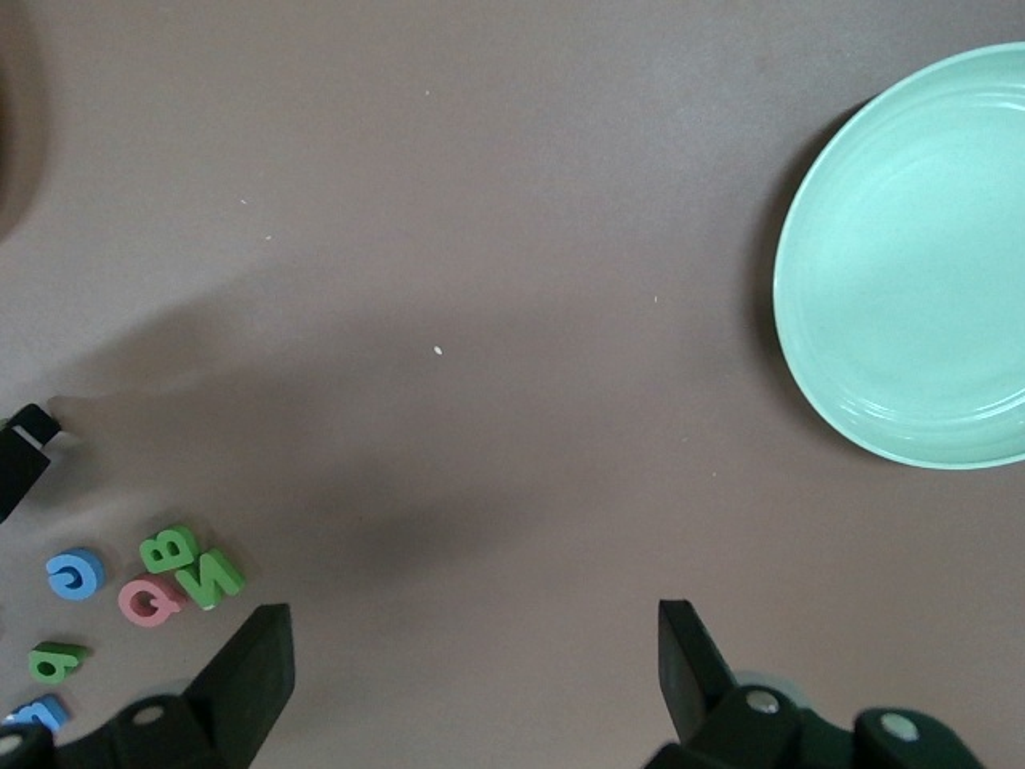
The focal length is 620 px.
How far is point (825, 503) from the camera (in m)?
0.350
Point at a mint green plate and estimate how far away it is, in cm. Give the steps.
Position in the image: (899, 289)
Edge pixels: (899, 84), (899, 460)
Size in pixels = 460 - 84 = 376 px
Actual size ≈ 18.1 cm
Distance = focal length · actual size / size in pixels = 620 · 18.1 / 376 = 29.8 cm
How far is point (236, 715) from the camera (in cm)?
11.8
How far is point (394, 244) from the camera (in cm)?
32.8
